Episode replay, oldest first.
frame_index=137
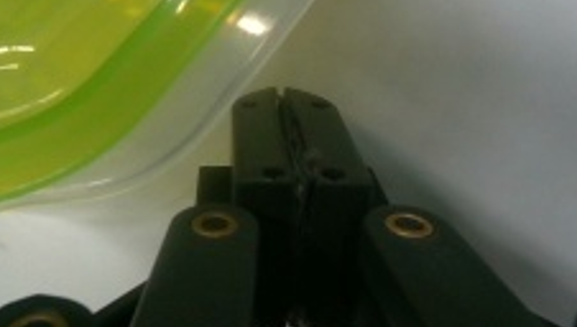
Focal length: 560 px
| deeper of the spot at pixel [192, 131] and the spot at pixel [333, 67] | The spot at pixel [333, 67] |
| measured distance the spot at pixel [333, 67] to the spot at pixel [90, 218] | 2.5 inches |
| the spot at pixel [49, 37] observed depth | 4.8 inches |
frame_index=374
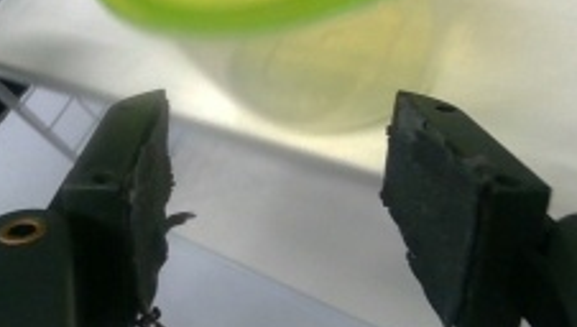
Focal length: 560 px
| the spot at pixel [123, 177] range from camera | 2.9 inches |
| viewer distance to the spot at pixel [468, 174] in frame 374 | 3.1 inches |
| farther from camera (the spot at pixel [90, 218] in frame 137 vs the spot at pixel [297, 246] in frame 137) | The spot at pixel [90, 218] in frame 137 |
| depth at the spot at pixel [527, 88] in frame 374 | 6.4 inches |
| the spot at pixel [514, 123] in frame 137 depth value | 4.7 inches |
